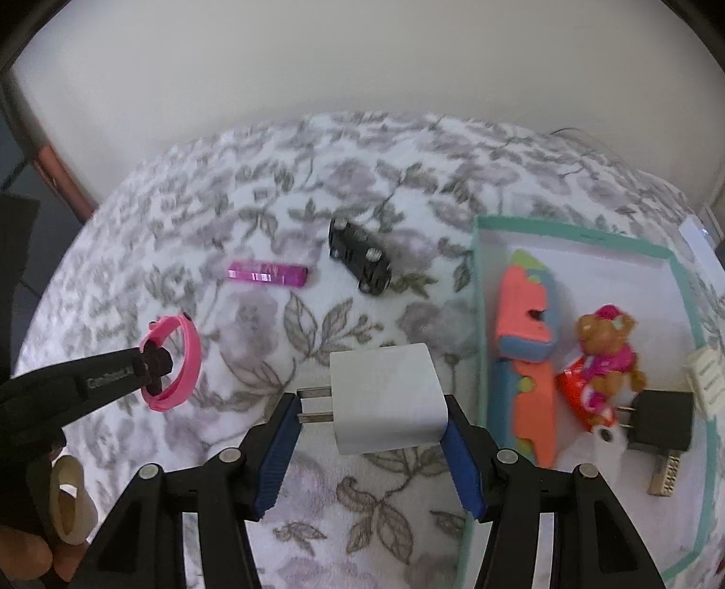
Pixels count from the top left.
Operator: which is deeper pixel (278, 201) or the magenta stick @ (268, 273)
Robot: pixel (278, 201)
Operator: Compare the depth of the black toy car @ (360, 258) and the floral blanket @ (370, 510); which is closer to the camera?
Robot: floral blanket
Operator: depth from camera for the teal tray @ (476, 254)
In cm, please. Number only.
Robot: 18.9
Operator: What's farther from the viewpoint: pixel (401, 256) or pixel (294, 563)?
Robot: pixel (401, 256)
